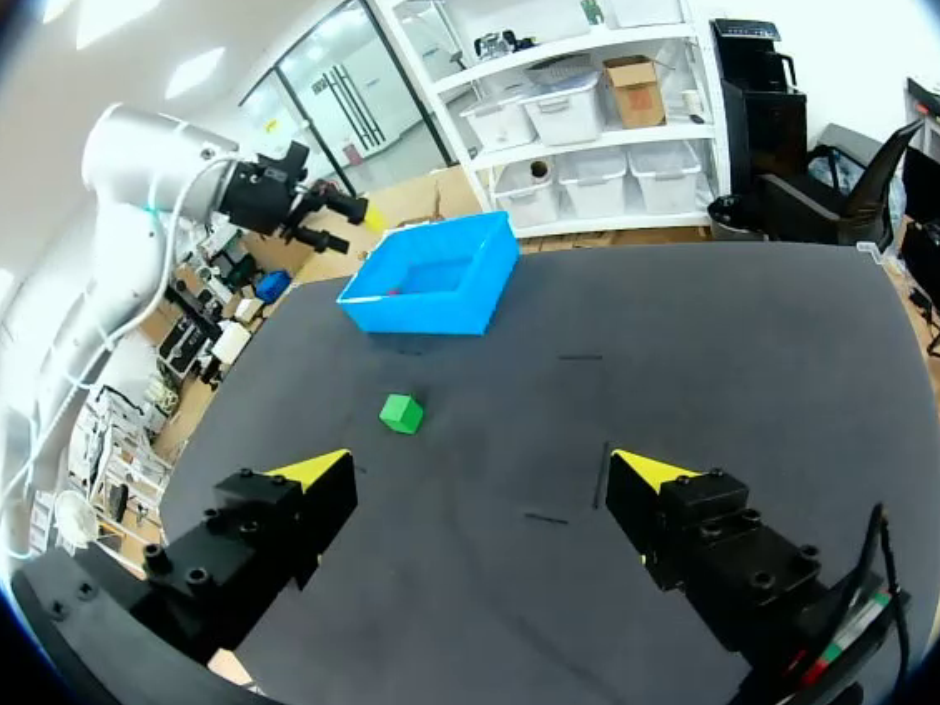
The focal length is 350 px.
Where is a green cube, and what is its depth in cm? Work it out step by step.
Position in the image: (401, 416)
Opposite edges: (385, 404), (422, 423)
Size in pixels = √((422 − 385)² + (423 − 404)²) = 42 px
Physical size ≈ 4.4 cm
Depth = focal length × physical size ÷ size in pixels = 350 × 4.4 ÷ 42 = 36.7 cm
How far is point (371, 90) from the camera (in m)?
2.874
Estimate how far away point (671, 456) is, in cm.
24.1
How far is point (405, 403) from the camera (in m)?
0.350
